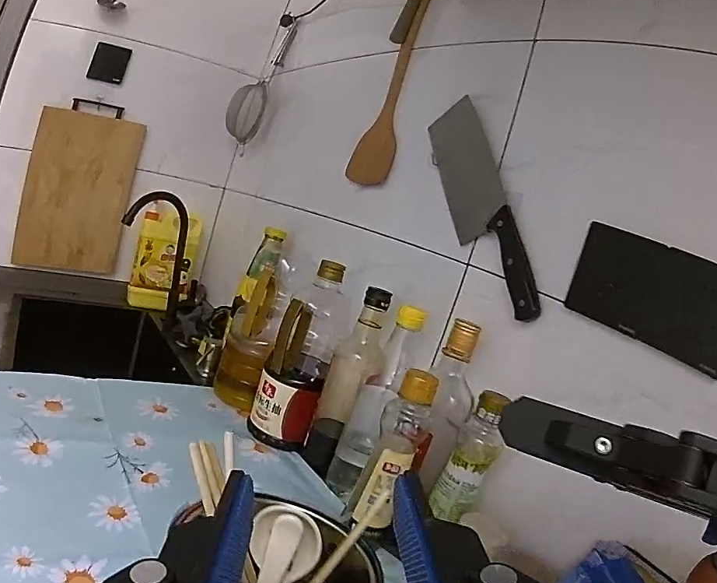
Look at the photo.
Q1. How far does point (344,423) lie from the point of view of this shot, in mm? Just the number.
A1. 578

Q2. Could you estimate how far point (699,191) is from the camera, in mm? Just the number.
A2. 348

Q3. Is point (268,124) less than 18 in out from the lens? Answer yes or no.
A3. No

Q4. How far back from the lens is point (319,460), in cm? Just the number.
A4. 58.9

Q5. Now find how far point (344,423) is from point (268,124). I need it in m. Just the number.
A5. 0.731

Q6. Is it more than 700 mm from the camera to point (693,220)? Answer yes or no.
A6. No

